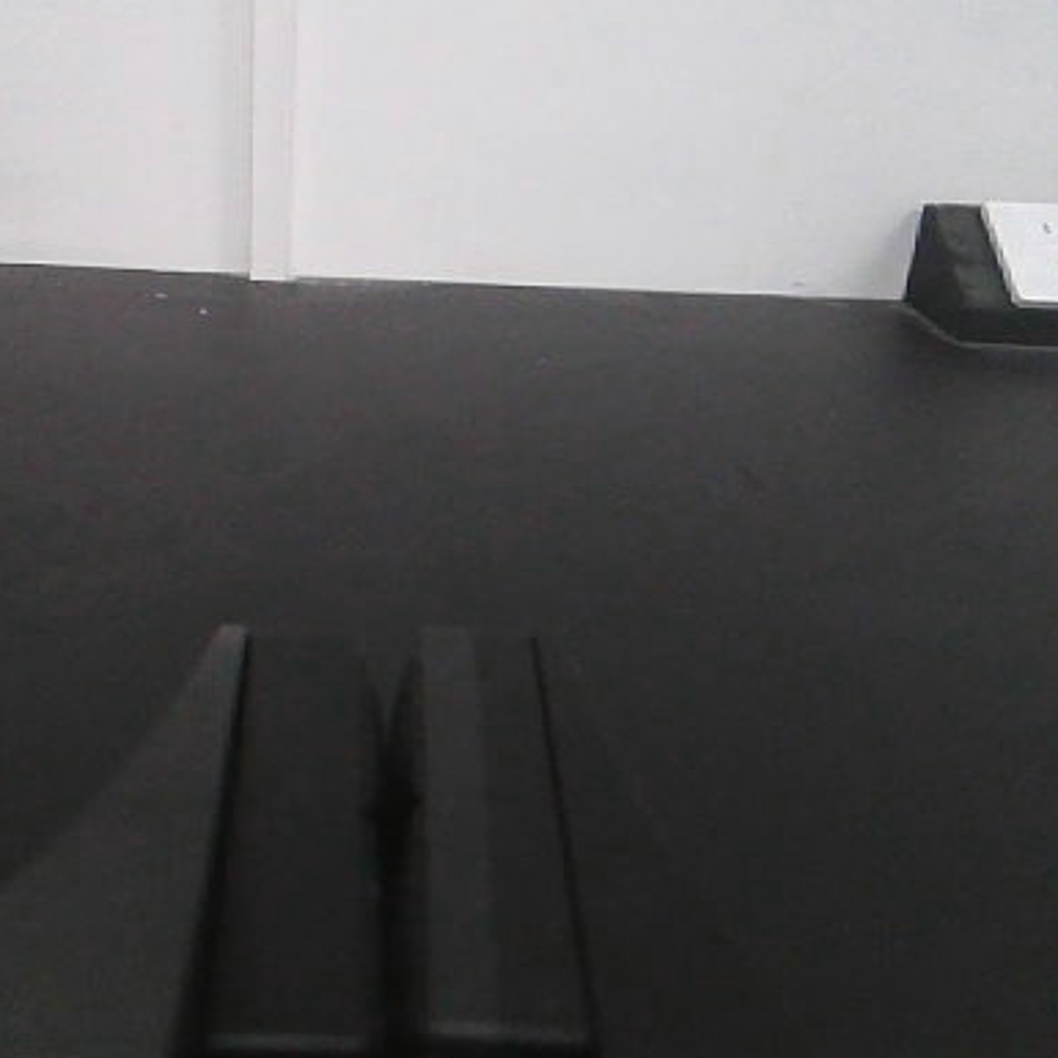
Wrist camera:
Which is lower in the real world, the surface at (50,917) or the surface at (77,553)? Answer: The surface at (77,553)
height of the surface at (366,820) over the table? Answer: 0.189 m
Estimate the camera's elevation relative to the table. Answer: 0.249 m
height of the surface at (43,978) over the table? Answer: 0.195 m
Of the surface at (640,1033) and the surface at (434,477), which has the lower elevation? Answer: The surface at (434,477)
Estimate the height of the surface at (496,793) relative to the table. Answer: 0.191 m
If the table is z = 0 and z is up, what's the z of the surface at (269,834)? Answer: 0.189 m
